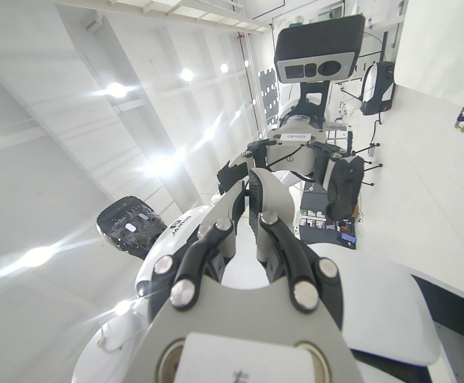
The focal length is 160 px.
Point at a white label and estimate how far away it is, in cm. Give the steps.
Position in the image: (210, 358)
Edge pixels: (181, 357), (311, 357)
Size in the image = 311 − 181 = 130 px
True size ≈ 3.6 cm
Distance from the camera = focal length × true size / size in the image = 160 × 3.6 / 130 = 4.4 cm
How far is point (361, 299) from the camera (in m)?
0.278
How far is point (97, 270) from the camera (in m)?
3.830
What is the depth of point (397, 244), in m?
2.022
